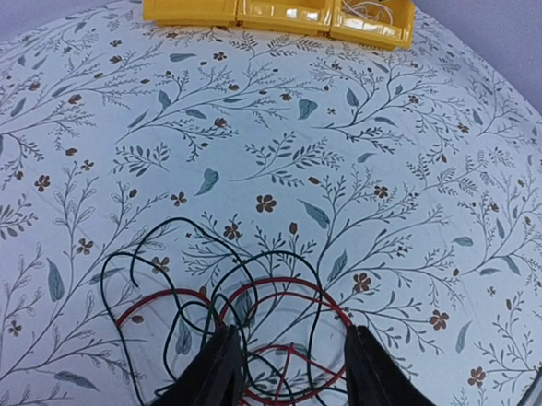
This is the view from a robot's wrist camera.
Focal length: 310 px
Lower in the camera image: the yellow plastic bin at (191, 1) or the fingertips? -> the fingertips
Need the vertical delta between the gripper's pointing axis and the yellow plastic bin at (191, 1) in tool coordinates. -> up 14.4 cm
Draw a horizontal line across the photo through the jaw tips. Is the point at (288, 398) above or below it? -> below
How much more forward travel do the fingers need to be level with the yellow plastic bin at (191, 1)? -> approx. 32.8 cm
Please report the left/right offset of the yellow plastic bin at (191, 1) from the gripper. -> left 12.5 cm
